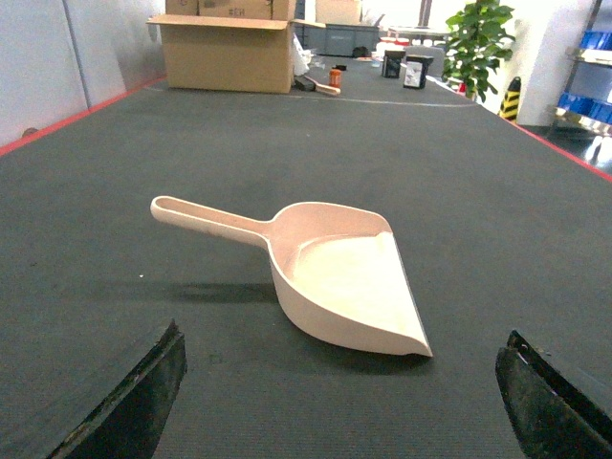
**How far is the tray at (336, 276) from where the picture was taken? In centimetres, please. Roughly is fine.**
46 cm

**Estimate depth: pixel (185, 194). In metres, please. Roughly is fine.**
0.64 m

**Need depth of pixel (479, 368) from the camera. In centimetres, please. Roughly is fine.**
35 cm

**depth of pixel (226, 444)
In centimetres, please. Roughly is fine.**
28 cm

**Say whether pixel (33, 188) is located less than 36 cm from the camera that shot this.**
No

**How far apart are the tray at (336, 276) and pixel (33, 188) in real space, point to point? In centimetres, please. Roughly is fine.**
55 cm

